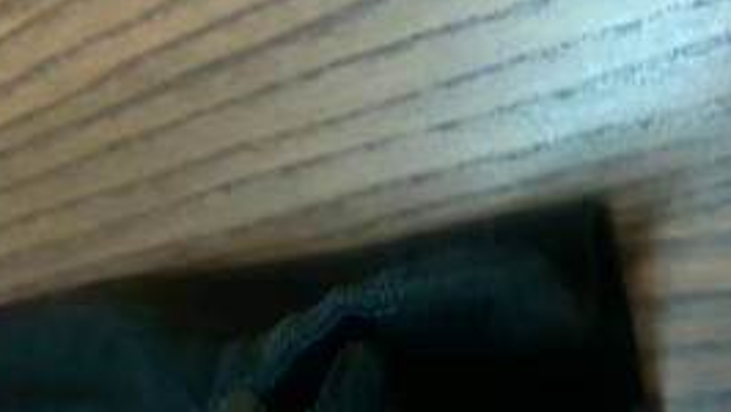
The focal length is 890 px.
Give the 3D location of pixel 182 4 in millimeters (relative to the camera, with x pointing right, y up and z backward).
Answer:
(-42, 46, -197)

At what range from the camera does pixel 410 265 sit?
7.10 inches

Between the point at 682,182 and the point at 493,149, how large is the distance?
3.5 centimetres

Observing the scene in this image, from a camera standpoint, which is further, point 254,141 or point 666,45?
point 254,141

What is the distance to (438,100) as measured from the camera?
0.580ft

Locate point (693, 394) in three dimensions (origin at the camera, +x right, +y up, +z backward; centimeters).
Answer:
(5.9, -3.3, -16.8)

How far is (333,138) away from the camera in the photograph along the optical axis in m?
0.188

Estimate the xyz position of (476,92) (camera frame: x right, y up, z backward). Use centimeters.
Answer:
(2.1, 2.2, -17.3)

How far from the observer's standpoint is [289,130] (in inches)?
7.54

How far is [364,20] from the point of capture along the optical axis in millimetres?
180

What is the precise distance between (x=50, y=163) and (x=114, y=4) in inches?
1.79

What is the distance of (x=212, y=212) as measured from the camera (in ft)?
0.668

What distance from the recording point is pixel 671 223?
0.163m

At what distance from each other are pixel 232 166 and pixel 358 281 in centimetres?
3.9

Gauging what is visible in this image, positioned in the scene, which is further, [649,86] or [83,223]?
[83,223]

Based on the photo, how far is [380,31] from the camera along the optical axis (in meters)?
0.179

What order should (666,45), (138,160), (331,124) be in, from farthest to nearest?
1. (138,160)
2. (331,124)
3. (666,45)

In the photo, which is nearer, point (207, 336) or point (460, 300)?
point (460, 300)

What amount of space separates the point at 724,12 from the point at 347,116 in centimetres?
7.4

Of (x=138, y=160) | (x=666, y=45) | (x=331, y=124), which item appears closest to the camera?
(x=666, y=45)

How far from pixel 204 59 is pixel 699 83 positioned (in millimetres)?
103

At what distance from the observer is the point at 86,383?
0.732 ft

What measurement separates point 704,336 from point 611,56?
0.172 feet
